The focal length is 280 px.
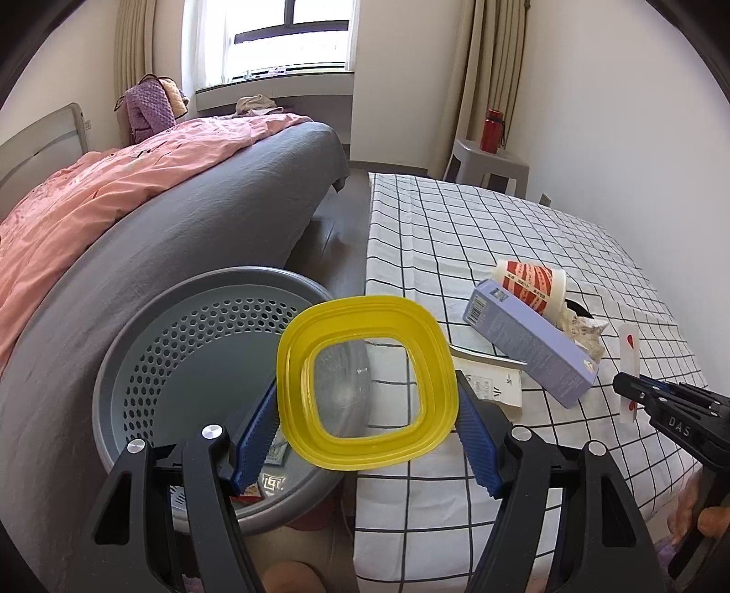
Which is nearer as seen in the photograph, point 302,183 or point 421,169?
point 302,183

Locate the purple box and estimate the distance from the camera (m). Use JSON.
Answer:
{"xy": [529, 346], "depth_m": 0.225}

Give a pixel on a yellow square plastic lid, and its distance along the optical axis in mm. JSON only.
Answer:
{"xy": [365, 381], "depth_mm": 198}

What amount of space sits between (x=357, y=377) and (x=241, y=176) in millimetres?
506

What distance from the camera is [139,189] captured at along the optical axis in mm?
347

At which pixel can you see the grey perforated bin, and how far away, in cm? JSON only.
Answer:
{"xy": [151, 360], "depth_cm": 24.6}

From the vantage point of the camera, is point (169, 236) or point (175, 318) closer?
point (175, 318)

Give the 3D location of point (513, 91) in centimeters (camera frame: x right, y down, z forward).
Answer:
(93.0, -139.2, 117.3)

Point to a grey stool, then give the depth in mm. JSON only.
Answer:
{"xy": [493, 164], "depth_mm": 861}

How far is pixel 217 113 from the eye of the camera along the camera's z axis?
5.618 feet

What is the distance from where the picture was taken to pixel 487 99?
123.3cm

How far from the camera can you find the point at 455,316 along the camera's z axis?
0.932 feet

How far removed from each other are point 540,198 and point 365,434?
1.41 metres

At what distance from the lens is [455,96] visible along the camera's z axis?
1.29m

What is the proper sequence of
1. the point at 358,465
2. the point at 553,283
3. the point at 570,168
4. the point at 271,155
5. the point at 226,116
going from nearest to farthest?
the point at 358,465 → the point at 553,283 → the point at 271,155 → the point at 570,168 → the point at 226,116

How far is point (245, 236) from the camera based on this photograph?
486 mm

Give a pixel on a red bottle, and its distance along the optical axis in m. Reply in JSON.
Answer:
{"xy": [492, 130], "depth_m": 0.841}

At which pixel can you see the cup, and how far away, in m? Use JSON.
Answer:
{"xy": [531, 283], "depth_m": 0.250}

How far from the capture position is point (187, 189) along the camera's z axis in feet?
1.34

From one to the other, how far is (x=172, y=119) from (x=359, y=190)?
1.34 m

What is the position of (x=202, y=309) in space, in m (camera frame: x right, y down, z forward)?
(-0.192, -0.003, 0.289)

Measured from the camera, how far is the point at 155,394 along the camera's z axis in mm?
246

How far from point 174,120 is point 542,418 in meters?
2.08
